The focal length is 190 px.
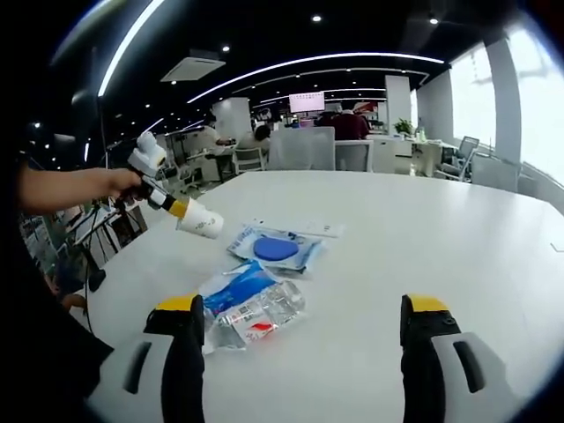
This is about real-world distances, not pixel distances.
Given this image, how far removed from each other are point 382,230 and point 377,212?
0.104m

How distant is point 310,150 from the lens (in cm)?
119.0

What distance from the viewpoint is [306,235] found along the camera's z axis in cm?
48.9

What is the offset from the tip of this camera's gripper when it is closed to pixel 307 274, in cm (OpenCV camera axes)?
(1.0, 6.2, 23.7)

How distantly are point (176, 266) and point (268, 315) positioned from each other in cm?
33.0

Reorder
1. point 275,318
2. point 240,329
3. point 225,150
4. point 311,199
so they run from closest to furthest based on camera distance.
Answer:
point 240,329 → point 275,318 → point 311,199 → point 225,150

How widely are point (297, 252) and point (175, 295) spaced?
297 mm

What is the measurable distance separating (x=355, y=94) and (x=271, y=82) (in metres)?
2.707

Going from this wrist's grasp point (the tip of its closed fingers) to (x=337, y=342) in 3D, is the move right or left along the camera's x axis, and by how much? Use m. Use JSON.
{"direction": "right", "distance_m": 0.049}

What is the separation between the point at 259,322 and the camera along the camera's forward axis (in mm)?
223

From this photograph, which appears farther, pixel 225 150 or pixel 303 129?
pixel 225 150

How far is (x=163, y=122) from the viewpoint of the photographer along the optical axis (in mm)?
4508

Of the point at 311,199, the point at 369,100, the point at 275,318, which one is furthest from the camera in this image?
the point at 369,100

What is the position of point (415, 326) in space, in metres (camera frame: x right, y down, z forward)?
(0.063, 0.059, 0.072)

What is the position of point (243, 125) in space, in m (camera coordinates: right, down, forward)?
(-1.599, -2.705, 4.950)

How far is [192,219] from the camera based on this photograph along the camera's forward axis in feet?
0.954

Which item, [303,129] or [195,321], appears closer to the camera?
[195,321]

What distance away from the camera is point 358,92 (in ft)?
16.090

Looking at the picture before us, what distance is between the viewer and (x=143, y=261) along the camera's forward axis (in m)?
0.427

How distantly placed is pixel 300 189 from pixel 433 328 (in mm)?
771

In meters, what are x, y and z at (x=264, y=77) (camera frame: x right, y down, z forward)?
(-0.936, -3.980, 4.242)

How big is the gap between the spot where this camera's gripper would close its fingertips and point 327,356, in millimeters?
166

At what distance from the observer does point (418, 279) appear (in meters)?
0.299

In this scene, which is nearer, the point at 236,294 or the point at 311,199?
the point at 236,294

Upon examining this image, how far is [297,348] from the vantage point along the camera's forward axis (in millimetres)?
223

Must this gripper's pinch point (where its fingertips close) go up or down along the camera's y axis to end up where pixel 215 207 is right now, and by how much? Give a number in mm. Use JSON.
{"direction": "up", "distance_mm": 92}

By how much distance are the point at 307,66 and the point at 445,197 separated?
5.023m
